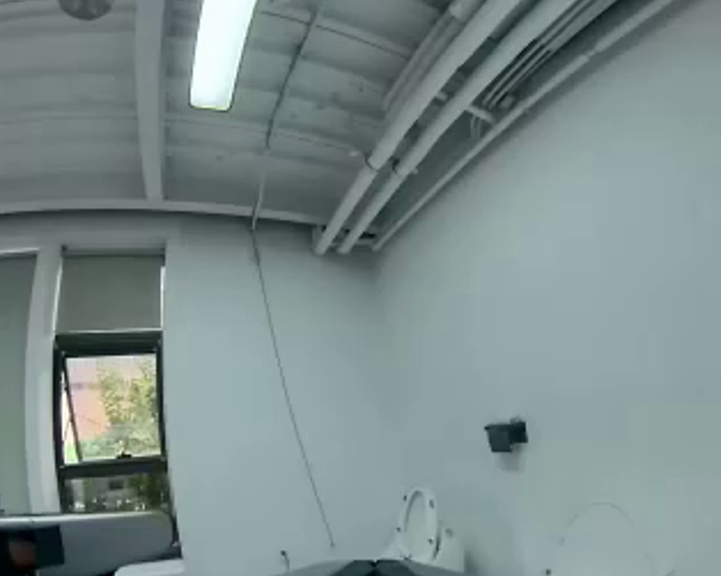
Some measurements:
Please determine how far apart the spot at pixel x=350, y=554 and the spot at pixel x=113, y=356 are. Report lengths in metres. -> 2.17
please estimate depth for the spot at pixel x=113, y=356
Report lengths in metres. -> 2.18
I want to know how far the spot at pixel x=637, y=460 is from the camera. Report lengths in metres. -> 0.91
